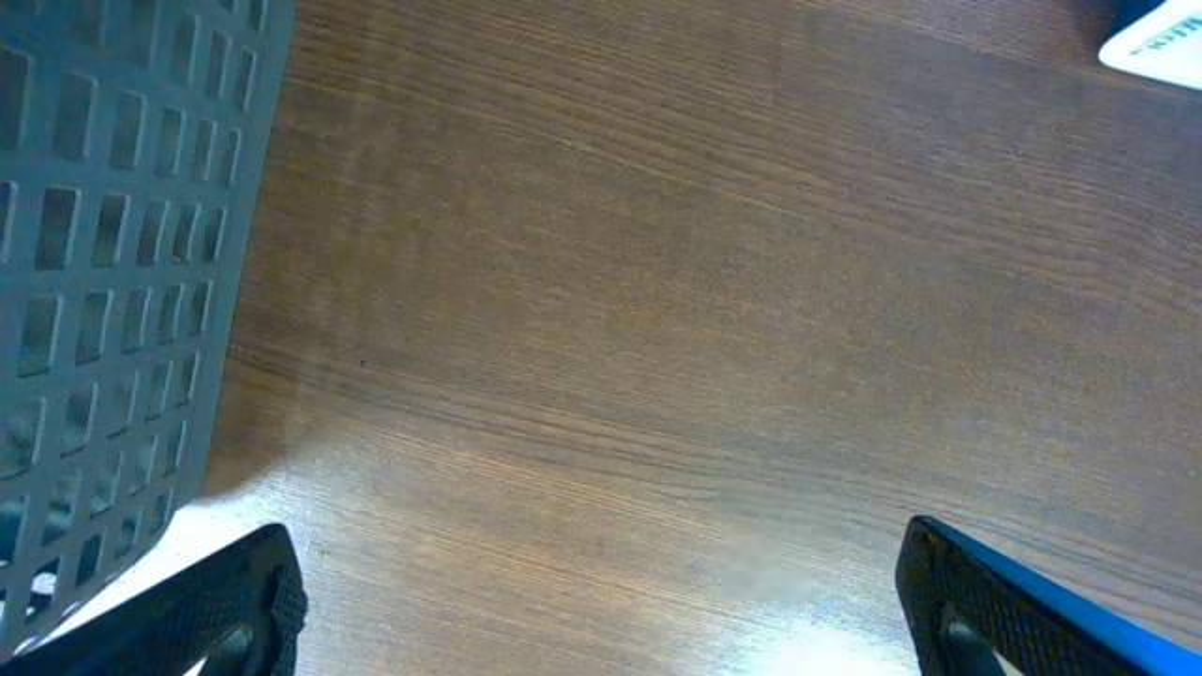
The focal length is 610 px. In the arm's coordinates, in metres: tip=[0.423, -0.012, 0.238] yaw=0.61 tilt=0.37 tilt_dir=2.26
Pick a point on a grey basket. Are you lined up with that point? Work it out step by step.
Grey basket: at (113, 282)
Where the gripper would land: (617, 359)
Error right in the image ≈ -0.193 m
Error up in the image ≈ 0.041 m
Image right, in the arm's axes = (cos(yaw), sin(yaw)) = (cos(0.61), sin(0.61)) = (0.820, 0.573)
Image up, in the arm's axes = (-sin(yaw), cos(yaw)) = (-0.573, 0.820)
Move = error right × image right + error up × image up = -0.193 × (0.820, 0.573) + 0.041 × (-0.573, 0.820) = (-0.182, -0.077) m
Goal = tip + move = (0.423, -0.012) + (-0.182, -0.077) = (0.241, -0.089) m
Distance to move = √((-0.182)² + (-0.077)²) = 0.198 m
Lined up (within 0.02 m)? 0.198 ≥ 0.02, so no
